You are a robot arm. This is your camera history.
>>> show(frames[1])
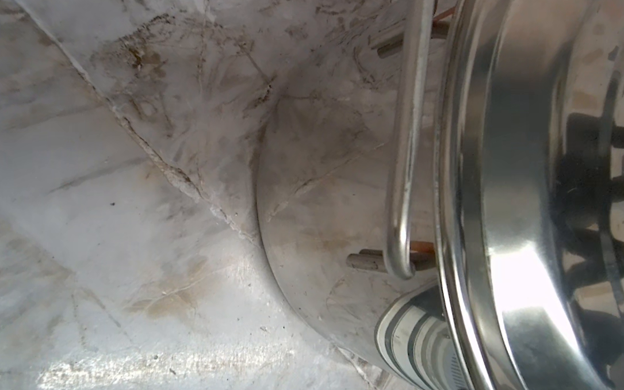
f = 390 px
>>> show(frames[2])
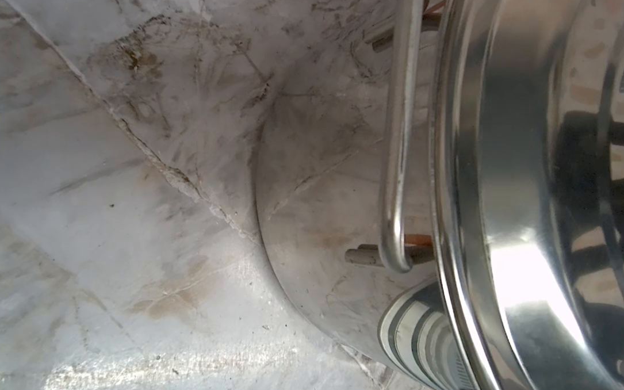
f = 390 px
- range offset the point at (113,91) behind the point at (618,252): 0.062 metres
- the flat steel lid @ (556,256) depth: 0.145 metres
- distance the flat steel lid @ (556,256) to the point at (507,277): 0.021 metres
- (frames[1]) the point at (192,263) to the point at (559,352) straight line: 0.194 metres
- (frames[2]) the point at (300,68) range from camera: 0.277 metres
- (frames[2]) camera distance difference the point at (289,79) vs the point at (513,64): 0.143 metres
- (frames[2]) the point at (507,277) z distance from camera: 0.138 metres
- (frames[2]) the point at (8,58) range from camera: 0.191 metres
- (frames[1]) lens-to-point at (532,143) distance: 0.143 metres
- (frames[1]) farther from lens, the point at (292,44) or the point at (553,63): the point at (292,44)
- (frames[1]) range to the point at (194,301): 0.250 metres
